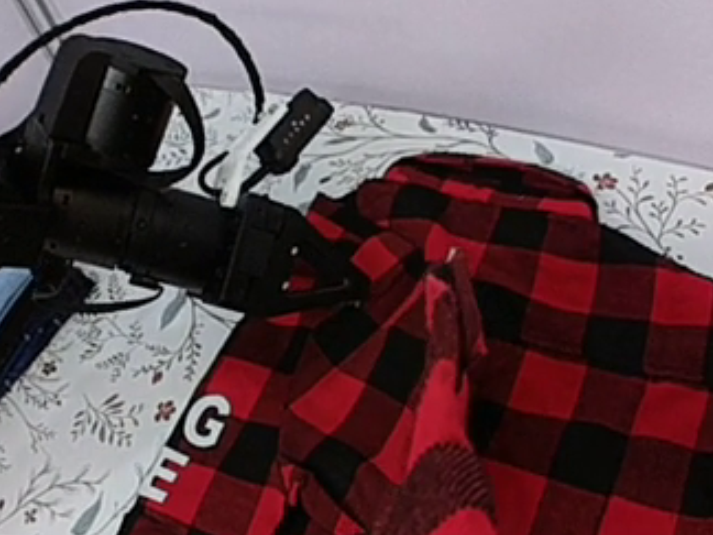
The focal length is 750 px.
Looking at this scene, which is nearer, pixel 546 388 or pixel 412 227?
pixel 546 388

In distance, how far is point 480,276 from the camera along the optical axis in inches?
19.24

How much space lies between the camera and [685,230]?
19.11 inches

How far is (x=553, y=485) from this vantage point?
0.390 metres

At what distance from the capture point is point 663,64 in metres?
0.490

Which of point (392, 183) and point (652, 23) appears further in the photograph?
point (392, 183)

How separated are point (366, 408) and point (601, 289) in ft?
0.549

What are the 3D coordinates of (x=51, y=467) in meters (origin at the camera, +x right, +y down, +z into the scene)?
(-0.220, 0.139, 0.495)

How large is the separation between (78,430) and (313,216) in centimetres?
23.5

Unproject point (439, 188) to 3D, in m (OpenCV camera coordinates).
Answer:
(0.060, -0.058, 0.548)

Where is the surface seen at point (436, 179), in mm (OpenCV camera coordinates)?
(59, -66, 556)

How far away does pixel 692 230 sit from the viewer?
0.484 meters

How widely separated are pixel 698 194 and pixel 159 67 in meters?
0.375

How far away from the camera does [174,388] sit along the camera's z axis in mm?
511

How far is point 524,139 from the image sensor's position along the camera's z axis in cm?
58.3

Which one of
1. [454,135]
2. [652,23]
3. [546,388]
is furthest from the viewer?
[454,135]

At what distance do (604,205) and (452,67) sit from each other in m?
0.174

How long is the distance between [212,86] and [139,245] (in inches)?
16.09

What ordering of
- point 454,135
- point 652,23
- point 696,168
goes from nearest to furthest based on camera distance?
point 652,23 < point 696,168 < point 454,135

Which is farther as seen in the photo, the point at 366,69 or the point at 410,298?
the point at 366,69

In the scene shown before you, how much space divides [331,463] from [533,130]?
33.2cm

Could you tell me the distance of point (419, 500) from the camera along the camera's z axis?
9.7cm

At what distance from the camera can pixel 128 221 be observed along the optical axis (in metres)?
0.400
